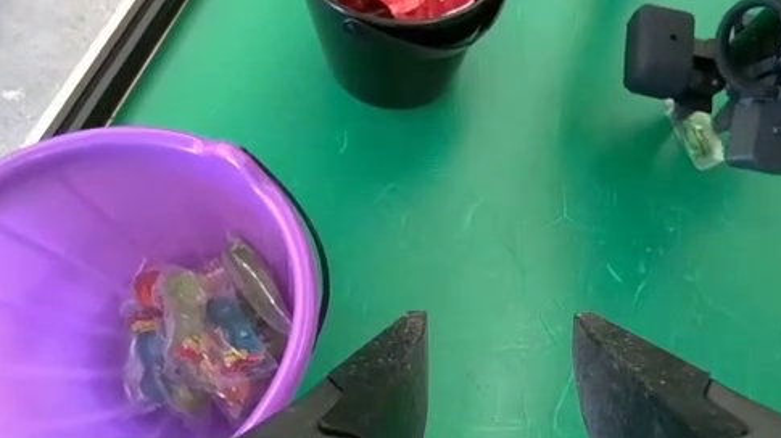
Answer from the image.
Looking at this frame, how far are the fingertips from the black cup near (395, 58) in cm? 26.9
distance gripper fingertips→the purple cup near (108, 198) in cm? 24.5
